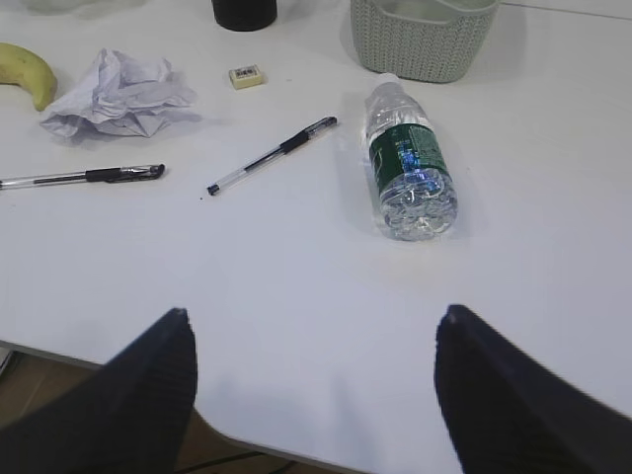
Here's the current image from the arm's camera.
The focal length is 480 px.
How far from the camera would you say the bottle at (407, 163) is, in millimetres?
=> 371 millimetres
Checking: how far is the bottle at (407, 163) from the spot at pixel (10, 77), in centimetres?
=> 42.4 centimetres
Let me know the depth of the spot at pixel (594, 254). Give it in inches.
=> 15.2 inches
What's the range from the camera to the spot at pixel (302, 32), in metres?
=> 0.595 metres
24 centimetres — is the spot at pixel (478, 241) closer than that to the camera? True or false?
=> false
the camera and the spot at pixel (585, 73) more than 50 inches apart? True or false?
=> false
